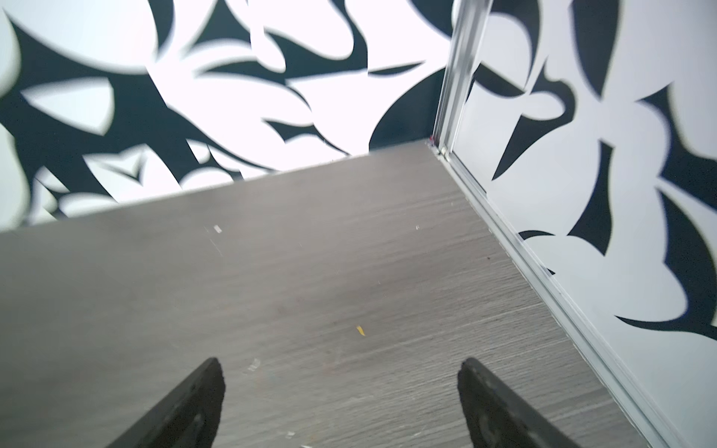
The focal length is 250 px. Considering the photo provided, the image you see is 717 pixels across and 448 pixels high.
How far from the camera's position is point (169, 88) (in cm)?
38.5

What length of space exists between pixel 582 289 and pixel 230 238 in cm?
49.0

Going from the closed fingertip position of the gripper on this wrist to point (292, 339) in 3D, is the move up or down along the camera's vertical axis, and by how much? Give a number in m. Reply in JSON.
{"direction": "down", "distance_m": 0.071}

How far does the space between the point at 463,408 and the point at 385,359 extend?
190 millimetres

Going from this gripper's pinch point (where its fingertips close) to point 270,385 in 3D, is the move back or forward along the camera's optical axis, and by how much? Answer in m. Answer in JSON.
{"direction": "forward", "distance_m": 0.168}

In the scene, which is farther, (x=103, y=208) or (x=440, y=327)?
(x=103, y=208)

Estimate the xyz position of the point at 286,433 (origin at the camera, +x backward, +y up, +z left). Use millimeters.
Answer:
(-236, -183, 53)

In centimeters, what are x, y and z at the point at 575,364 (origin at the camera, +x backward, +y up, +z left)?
(-25.0, -13.0, -23.4)

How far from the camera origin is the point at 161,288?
346 millimetres

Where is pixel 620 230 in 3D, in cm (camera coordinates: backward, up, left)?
(-26.4, -0.3, -29.4)

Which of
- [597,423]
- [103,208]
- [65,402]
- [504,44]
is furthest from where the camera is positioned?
[103,208]

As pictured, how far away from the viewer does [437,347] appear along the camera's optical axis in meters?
0.27

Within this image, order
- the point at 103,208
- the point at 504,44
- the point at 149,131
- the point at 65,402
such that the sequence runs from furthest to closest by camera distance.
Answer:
1. the point at 103,208
2. the point at 149,131
3. the point at 504,44
4. the point at 65,402

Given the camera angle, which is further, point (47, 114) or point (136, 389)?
point (47, 114)

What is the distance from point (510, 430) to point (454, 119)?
0.53 metres

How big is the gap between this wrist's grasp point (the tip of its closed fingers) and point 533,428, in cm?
5.9

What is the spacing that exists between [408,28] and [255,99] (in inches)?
10.68

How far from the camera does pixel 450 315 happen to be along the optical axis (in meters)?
0.29

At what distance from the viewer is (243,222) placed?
409 millimetres

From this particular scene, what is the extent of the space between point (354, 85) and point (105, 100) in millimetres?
389

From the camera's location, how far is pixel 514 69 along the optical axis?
13.79 inches

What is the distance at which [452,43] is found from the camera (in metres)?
0.42

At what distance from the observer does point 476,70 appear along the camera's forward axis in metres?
0.42

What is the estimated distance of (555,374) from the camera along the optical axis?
0.25 meters

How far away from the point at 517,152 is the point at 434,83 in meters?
0.20

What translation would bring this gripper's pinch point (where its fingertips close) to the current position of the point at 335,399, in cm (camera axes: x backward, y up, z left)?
(-15.5, -11.1, 0.6)

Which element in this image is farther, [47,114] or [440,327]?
[47,114]
